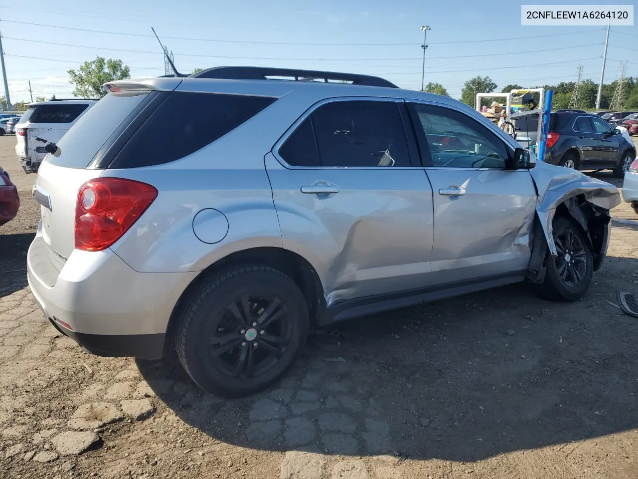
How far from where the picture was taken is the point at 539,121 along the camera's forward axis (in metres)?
9.86

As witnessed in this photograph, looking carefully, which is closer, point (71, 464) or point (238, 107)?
point (71, 464)

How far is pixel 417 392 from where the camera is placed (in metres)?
3.13

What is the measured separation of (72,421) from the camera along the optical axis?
2783 millimetres

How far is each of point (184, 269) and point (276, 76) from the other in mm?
1510

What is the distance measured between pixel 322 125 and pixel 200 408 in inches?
74.0

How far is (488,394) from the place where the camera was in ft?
10.2

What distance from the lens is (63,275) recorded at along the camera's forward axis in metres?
2.58

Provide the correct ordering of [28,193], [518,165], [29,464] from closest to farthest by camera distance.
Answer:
[29,464], [518,165], [28,193]

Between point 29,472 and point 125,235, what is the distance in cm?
121

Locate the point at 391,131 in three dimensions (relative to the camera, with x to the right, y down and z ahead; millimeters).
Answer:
(504, -751, 3516)

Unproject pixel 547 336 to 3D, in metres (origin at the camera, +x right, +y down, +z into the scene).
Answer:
(1.79, 0.76, 3.94)

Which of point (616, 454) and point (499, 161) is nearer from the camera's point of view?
point (616, 454)

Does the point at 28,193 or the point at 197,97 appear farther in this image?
the point at 28,193

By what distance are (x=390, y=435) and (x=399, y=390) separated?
1.49 ft

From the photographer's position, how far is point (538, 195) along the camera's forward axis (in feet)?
13.7

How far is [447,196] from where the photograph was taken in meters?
3.59

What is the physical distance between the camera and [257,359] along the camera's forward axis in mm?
3098

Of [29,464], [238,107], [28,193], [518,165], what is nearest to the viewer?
[29,464]

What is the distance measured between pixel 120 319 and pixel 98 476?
740 millimetres

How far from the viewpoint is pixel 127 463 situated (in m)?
2.48

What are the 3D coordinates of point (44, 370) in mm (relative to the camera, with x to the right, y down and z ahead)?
(-1798, 861, 3295)

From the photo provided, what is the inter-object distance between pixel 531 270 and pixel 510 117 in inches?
261
